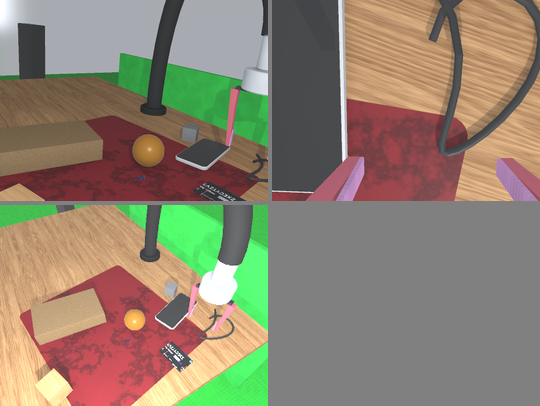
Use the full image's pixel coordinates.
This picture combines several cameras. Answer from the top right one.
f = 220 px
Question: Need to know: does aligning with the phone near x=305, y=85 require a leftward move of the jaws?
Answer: yep

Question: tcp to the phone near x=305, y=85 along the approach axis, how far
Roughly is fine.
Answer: Approximately 5 centimetres.

